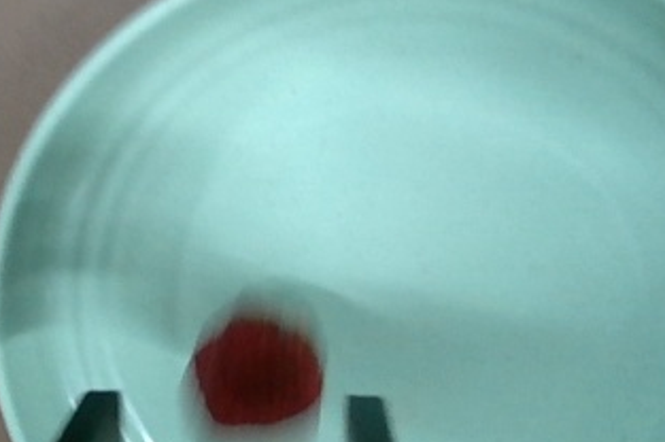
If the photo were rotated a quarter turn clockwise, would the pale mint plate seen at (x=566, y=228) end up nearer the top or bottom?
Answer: bottom
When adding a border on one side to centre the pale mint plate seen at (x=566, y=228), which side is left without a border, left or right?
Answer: left
